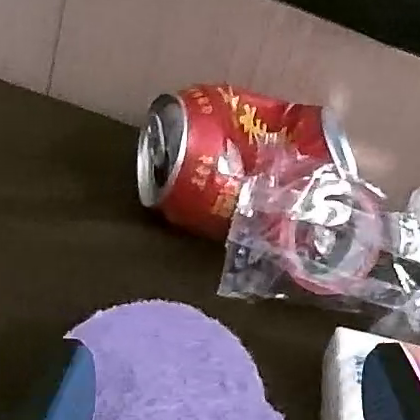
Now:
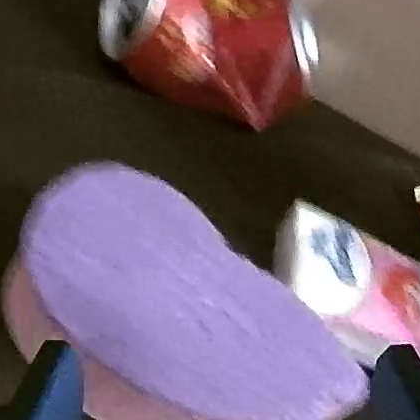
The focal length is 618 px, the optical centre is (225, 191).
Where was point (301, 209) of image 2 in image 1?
[343, 337]
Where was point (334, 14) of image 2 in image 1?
[371, 121]
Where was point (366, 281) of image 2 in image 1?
hidden
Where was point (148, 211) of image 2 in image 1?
[158, 363]
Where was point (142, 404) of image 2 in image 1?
out of view
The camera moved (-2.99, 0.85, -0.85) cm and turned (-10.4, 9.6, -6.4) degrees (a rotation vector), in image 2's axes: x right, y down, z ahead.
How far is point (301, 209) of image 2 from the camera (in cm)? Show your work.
Match in image 1: (343, 337)
Lens distortion: too large to triangulate
Depth: about 23.9 cm
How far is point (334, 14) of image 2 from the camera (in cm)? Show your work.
Match in image 1: (371, 121)
Lens distortion: too large to triangulate
Depth: about 33.2 cm
